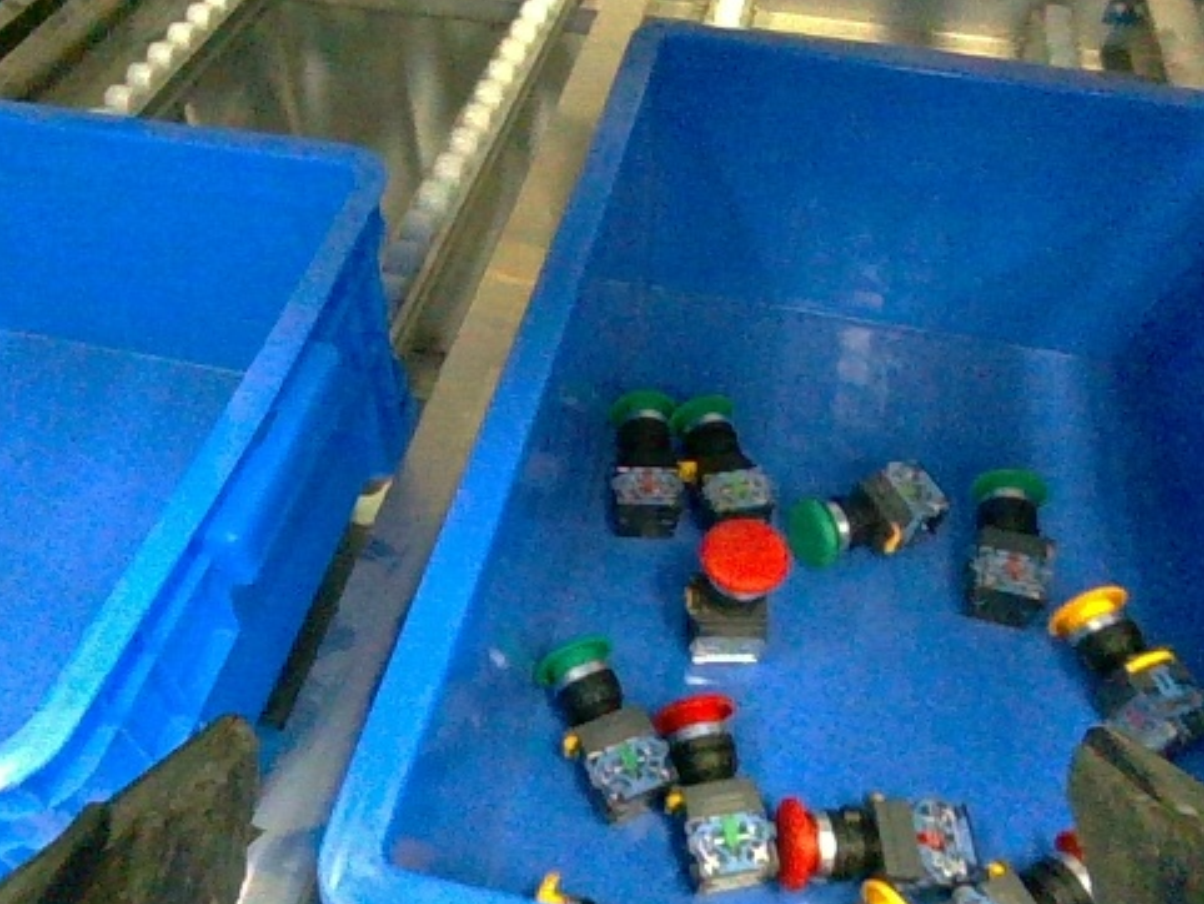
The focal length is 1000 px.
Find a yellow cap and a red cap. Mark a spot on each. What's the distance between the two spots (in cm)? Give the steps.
Yellow cap: pixel (1090, 610), depth ≈ 48.4 cm
Red cap: pixel (743, 555), depth ≈ 45.0 cm
Difference in the image plane ≈ 17.8 cm
Depth difference = 48.4 − 45.0 = 3.4 cm
Total distance = √(difference in the image plane² + depth difference²) = √(17.8² + 3.4²) = 18.1 cm
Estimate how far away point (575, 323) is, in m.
0.406
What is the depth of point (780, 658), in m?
0.494
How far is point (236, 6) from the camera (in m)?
0.937
